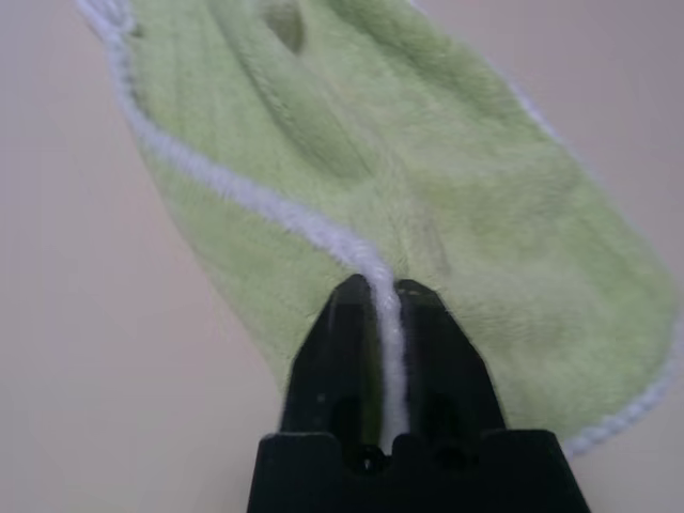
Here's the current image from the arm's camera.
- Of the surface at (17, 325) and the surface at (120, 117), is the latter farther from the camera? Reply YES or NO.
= YES
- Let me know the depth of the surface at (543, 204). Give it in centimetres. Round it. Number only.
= 17
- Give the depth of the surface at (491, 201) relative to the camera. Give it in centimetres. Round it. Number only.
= 17
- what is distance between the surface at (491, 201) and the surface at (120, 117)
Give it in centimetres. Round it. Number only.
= 16
